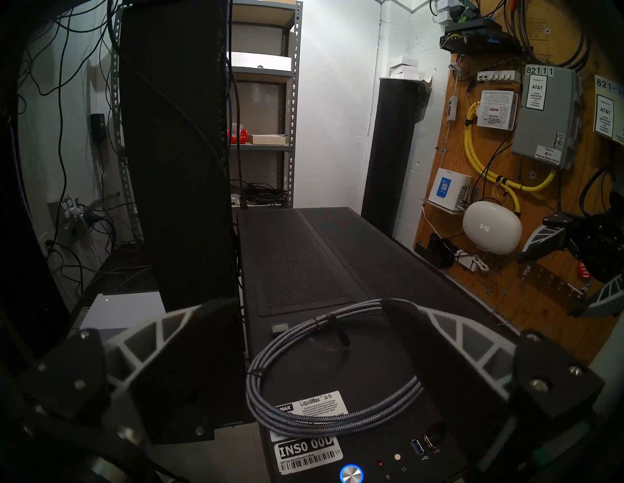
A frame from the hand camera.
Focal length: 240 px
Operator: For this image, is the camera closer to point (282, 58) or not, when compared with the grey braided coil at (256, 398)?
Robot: nope
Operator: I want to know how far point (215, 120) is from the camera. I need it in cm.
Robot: 32.1 cm
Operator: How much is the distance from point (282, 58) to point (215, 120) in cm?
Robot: 114.0 cm
